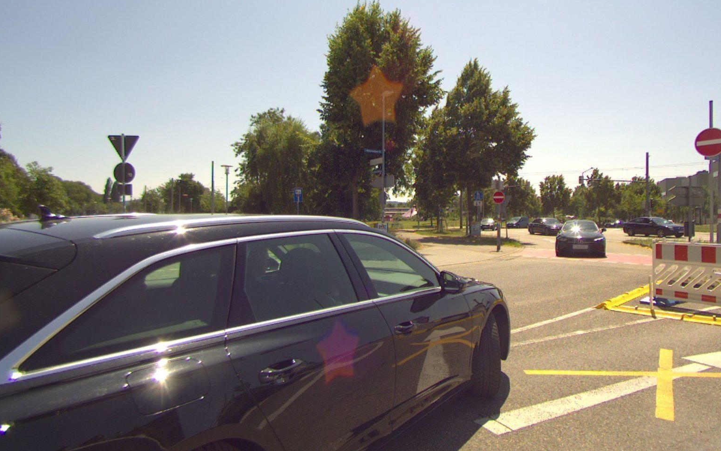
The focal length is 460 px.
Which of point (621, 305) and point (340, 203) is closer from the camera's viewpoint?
point (621, 305)

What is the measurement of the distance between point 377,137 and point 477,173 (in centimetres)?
865

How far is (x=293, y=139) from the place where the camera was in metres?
42.0

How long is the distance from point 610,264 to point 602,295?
6.34 meters

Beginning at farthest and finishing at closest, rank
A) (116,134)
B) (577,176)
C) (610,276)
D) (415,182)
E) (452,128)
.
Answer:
(577,176) → (415,182) → (452,128) → (116,134) → (610,276)

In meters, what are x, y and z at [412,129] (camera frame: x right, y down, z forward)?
(2.75, -4.84, 24.04)

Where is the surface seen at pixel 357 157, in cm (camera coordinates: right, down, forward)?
(-14, -331, 2311)

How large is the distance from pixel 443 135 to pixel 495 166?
13.6 feet

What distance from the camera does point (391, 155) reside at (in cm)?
2493

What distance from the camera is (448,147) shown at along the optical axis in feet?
98.2

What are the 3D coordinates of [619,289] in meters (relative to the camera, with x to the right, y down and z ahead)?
(5.12, 1.22, 8.96)

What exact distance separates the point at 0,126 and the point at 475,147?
71.9 metres

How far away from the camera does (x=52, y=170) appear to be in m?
40.9

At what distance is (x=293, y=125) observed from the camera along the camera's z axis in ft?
140

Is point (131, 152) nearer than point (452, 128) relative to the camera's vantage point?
Yes

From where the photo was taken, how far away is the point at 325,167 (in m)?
23.0

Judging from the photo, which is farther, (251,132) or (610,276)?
(251,132)

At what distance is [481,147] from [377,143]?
28.7 ft

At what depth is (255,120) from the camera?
52.5 m

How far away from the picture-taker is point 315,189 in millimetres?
40419

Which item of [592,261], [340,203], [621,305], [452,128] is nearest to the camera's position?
[621,305]

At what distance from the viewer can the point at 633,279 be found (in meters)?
10.3

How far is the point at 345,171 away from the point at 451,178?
9699 millimetres
